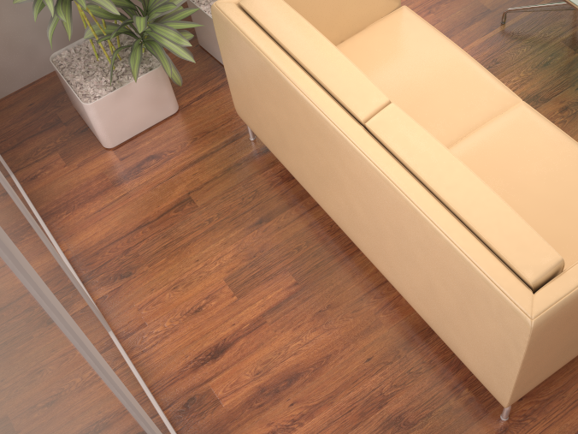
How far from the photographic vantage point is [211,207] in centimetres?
345

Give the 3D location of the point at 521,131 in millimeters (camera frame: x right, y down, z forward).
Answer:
(901, -330, 2948)

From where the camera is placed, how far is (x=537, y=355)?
2.28 meters

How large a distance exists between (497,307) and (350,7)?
65.0 inches

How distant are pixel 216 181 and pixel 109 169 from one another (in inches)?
21.2

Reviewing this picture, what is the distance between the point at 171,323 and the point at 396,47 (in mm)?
1508

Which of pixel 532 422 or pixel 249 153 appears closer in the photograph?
pixel 532 422

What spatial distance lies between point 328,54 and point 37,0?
3.74ft

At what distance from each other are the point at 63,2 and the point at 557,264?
83.6 inches

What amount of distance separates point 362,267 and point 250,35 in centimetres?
103

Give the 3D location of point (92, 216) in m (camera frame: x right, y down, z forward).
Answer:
(-0.90, 0.00, 3.51)

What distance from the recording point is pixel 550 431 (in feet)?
8.72

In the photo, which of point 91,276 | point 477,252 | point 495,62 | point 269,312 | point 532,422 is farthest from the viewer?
point 495,62

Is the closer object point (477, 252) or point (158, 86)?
point (477, 252)

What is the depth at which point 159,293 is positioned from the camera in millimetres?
3214

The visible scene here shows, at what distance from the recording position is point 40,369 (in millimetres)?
659

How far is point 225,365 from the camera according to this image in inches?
117

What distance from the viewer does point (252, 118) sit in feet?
10.9

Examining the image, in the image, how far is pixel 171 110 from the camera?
379 cm

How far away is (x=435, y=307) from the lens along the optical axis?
2.62m

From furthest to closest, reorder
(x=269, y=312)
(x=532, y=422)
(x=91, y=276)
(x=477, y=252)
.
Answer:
(x=91, y=276) > (x=269, y=312) > (x=532, y=422) > (x=477, y=252)

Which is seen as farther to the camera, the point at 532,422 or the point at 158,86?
the point at 158,86

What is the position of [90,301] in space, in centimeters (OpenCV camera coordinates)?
(-74, 31, 280)
